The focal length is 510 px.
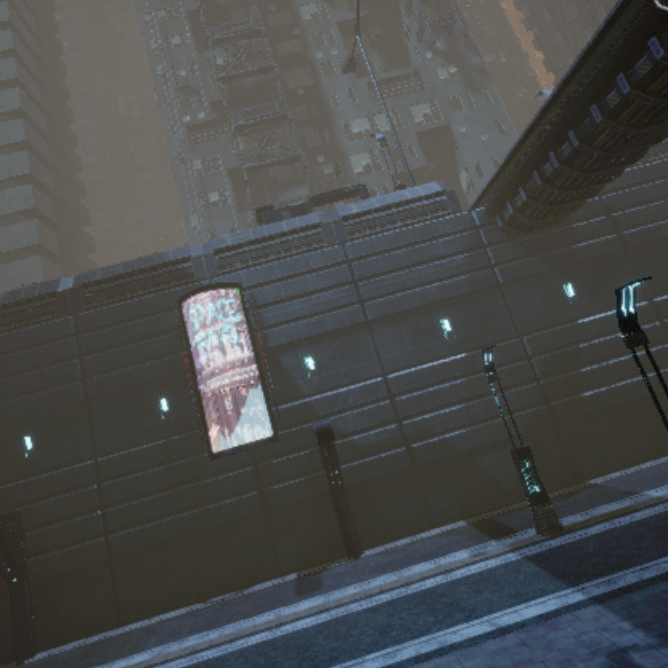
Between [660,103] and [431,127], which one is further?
[431,127]

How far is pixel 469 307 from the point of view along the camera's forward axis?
22509 millimetres

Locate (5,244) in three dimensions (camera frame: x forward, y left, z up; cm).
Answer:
(3611, 2420, 667)

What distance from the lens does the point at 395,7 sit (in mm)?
42674

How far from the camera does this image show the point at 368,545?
20.8 meters

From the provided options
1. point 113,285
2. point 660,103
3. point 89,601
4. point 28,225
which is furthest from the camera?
point 28,225

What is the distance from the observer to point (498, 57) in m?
67.6

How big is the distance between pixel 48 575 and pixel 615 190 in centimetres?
2842

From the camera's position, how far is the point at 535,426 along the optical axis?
70.9ft

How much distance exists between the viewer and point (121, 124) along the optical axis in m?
73.0

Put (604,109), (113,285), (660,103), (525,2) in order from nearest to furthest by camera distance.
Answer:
(660,103), (604,109), (113,285), (525,2)

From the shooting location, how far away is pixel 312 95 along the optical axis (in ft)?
129

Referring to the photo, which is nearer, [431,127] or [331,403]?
[331,403]

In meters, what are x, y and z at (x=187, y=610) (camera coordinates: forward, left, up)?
(19.46, 5.28, -9.64)

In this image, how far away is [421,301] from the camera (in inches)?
876

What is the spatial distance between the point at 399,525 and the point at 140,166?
67.3 metres

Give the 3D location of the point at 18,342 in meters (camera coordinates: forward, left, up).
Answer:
(21.11, 13.24, -0.27)

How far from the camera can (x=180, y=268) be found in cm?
2261

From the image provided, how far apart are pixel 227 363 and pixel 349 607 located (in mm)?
10171

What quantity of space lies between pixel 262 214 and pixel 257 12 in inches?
897

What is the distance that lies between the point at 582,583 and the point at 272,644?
7.66 m

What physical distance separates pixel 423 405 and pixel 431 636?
10.2 metres

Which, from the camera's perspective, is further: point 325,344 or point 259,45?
point 259,45
